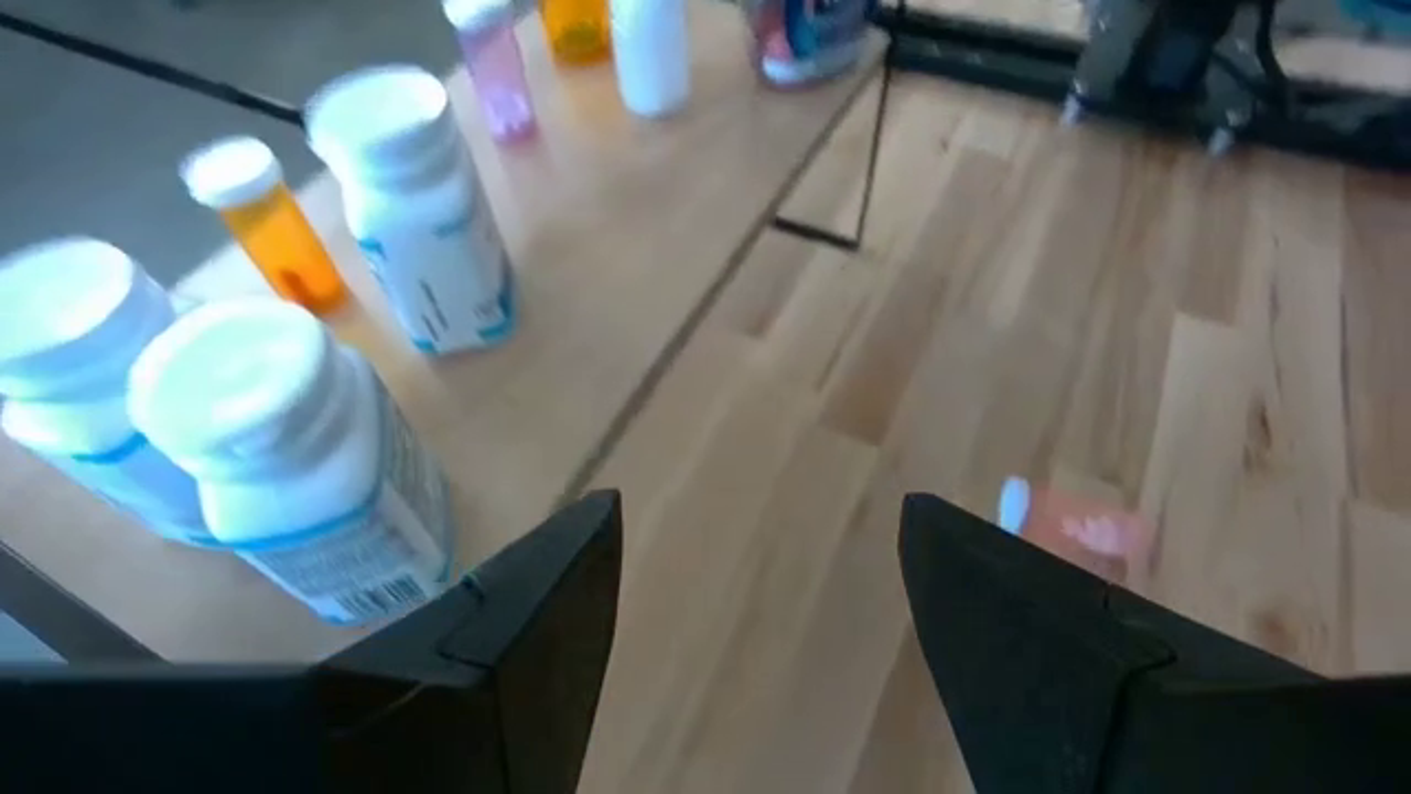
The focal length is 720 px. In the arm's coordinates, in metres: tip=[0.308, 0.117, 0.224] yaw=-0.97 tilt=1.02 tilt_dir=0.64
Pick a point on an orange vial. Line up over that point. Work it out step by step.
Orange vial: pixel (263, 221)
Spot straight below the gripper: below the picture
Gap right in the picture ≈ -0.162 m
Gap up in the picture ≈ 0.142 m
Picture right, in the arm's axes = (cos(yaw), sin(yaw)) = (cos(-0.97), sin(-0.97)) = (0.565, -0.825)
Picture up, in the arm's axes = (-sin(yaw), cos(yaw)) = (0.825, 0.565)
Move = gap right × picture right + gap up × picture up = -0.162 × (0.565, -0.825) + 0.142 × (0.825, 0.565) = (0.026, 0.214) m
Target = tip + move = (0.308, 0.117) + (0.026, 0.214) = (0.334, 0.331) m
Length of the move = √(0.026² + 0.214²) = 0.216 m
Lined up to begin with (within 0.02 m)? 0.216 ≥ 0.02, so no
